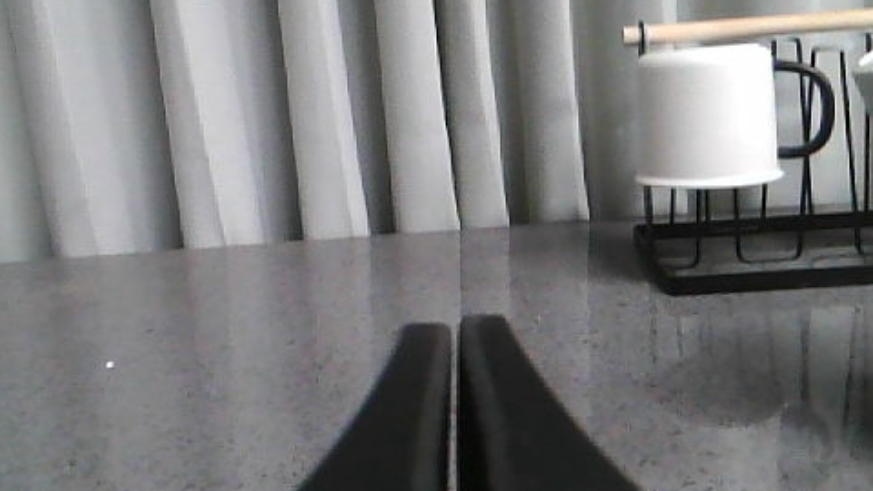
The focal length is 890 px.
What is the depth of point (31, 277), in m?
0.743
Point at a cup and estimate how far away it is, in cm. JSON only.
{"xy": [708, 117], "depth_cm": 56.2}
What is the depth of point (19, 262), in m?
0.791
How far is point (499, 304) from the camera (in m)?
0.605
